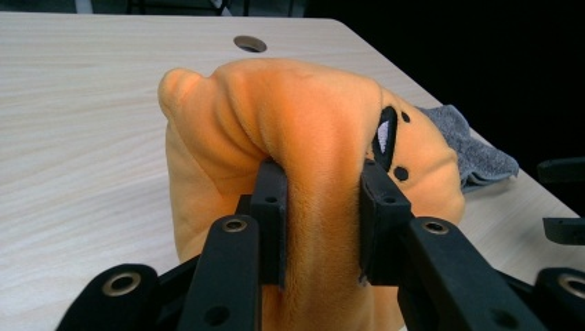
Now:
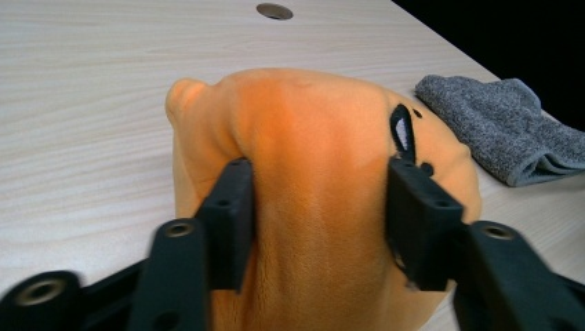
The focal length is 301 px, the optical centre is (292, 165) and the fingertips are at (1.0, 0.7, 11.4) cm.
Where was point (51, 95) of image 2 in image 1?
[70, 142]
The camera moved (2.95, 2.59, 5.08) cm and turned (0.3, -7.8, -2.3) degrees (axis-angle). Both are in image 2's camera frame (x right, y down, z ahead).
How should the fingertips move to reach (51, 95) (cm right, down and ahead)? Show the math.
In image 1: (70, 142)
Lens distortion: small
With the camera's turn undone = (70, 142) rotated by (-0.3, 7.8, 2.3) degrees = (129, 138)
Shift in x = 129 − 51 = 78 px
Pixels from centre = 129 − 292 = -163 px
Depth = (focal length × move right − pixels from centre × move ahead) / shift = (301 × 2.95 − (-163) × 5.08) / 78 = (887.95 − (-828.04)) / 78 = 1715.99 / 78 = 22.0 cm
Right of the camera ≈ -17.8 cm
Down from the camera ≈ -5.2 cm
From the fingertips = (right, down, depth) − fingertips = (-17.8, -5.2, 22.0) − (1.0, 0.7, 11.4) = (-18.8, -5.9, 10.6) cm
Is that point where the fingertips would close? no
